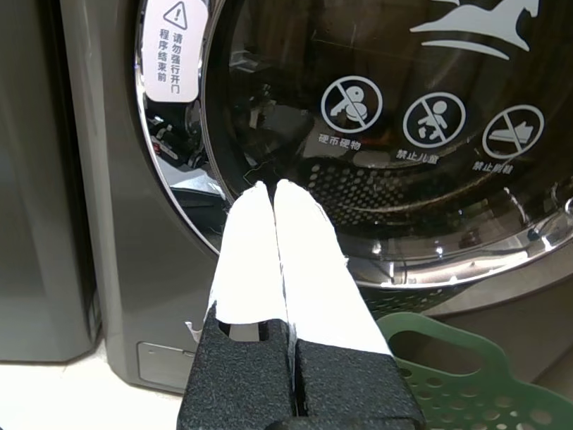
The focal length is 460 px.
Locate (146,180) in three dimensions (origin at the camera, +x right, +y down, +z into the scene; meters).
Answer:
(-0.143, -0.035, 0.454)

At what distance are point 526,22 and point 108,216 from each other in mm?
428

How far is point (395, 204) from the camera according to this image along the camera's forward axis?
0.49m

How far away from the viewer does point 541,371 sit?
73.1cm

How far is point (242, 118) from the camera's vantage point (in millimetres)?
411

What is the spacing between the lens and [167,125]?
407 mm

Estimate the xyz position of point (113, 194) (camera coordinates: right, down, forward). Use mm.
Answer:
(-183, -22, 469)

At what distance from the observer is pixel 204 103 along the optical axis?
0.39 meters

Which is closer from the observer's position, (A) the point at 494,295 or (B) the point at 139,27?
(B) the point at 139,27

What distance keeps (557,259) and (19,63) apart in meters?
0.59

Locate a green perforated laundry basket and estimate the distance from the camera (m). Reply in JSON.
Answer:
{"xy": [485, 397], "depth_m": 0.570}

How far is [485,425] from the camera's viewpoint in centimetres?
60.1

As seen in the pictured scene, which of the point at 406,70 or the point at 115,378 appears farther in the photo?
the point at 115,378

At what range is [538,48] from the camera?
39.1cm

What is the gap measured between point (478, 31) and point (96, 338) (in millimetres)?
732

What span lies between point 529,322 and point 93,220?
570 millimetres

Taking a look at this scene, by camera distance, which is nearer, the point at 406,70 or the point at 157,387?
the point at 406,70

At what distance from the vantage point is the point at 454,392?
0.57 m
